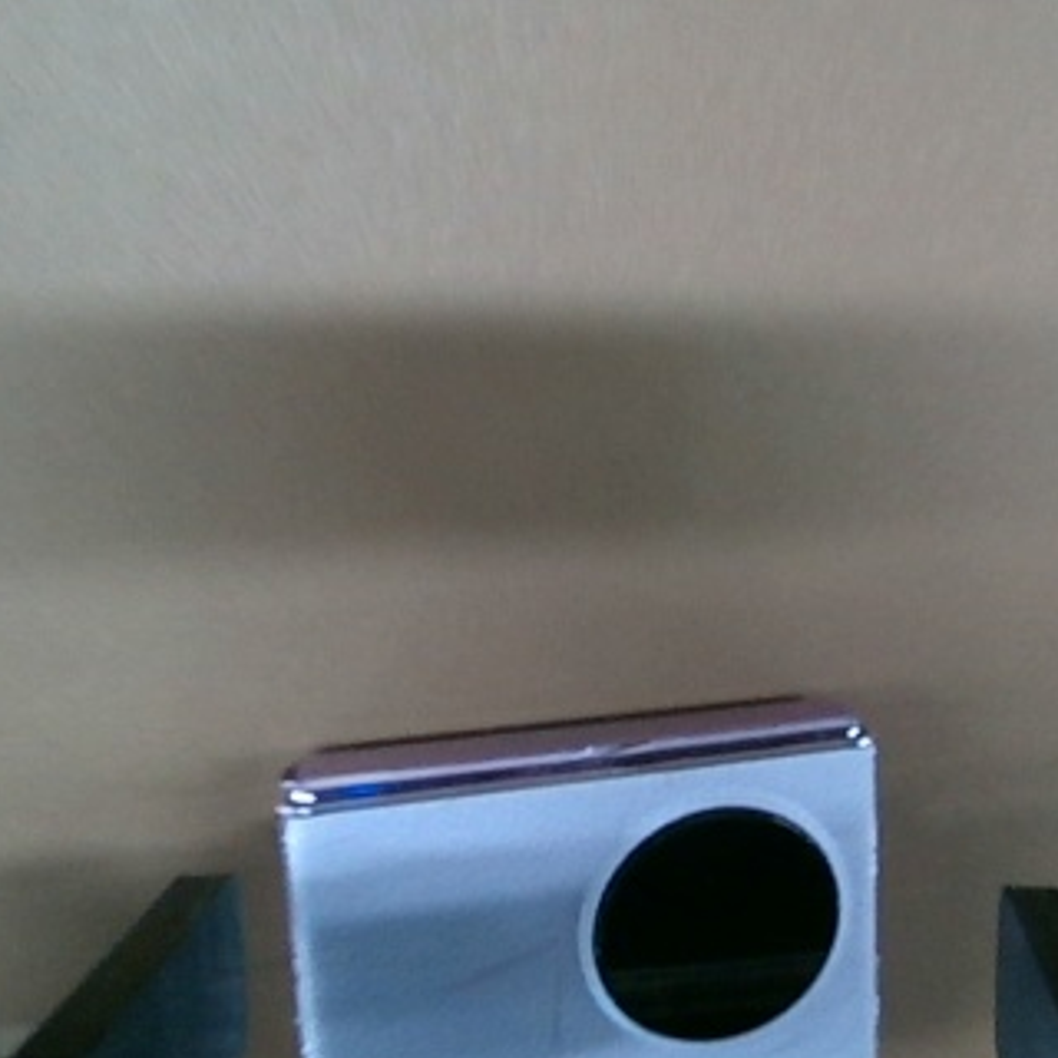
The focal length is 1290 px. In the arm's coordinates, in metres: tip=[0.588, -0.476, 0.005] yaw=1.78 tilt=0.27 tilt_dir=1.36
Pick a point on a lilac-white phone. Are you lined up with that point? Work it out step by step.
Lilac-white phone: pixel (580, 960)
Where the gripper would land: (624, 912)
Gap right in the picture ≈ -0.007 m
Gap up in the picture ≈ -0.001 m
Picture right, in the arm's axes = (cos(yaw), sin(yaw)) = (cos(1.78), sin(1.78)) = (-0.208, 0.978)
Picture up, in the arm's axes = (-sin(yaw), cos(yaw)) = (-0.978, -0.208)
Move = gap right × picture right + gap up × picture up = -0.007 × (-0.208, 0.978) + (-0.001) × (-0.978, -0.208) = (0.002, -0.007) m
New position = tip + move = (0.588, -0.476) + (0.002, -0.007) = (0.590, -0.483) m
Length of the move = √(0.002² + (-0.007)²) = 0.007 m
Lined up (within 0.02 m)? 0.007 < 0.02, so yes
